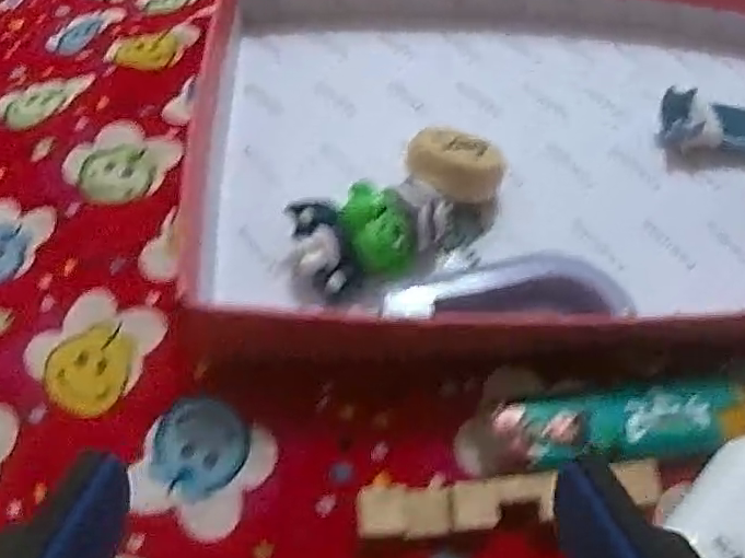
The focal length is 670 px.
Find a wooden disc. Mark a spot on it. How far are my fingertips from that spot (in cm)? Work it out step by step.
Where the fingertips would meet: pixel (336, 458), depth ≈ 13.1 cm
Wooden disc: pixel (454, 162), depth ≈ 19.7 cm
Ahead = object depth − fingertip depth = 19.7 − 13.1 = 6.6 cm
Right of the fingertips ≈ 3.5 cm
Down from the fingertips ≈ -7.1 cm
Straight-line distance = √(ahead² + right² + down²) = √(6.6² + 3.5² + (-7.1)²) = 10.3 cm
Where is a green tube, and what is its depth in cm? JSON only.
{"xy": [629, 416], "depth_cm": 16.2}
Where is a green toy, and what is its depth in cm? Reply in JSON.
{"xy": [367, 220], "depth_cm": 18.7}
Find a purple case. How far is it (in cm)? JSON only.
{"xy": [517, 290], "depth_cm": 17.9}
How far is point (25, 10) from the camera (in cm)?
33.7
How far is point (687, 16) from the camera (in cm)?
26.9
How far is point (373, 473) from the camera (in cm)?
16.6
